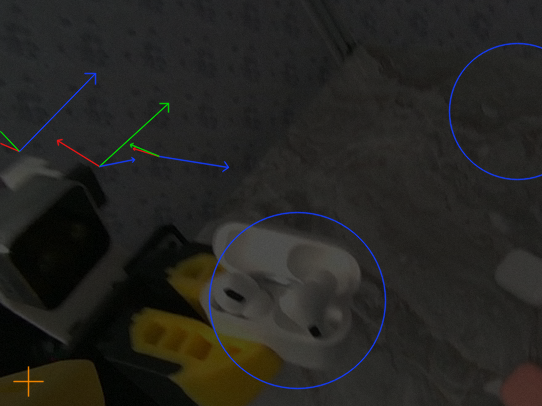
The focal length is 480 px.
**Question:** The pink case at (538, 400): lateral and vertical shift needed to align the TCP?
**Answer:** 6.5 inches to the right; 9.6 inches down

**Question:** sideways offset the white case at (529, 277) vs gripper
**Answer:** 7.2 inches to the right

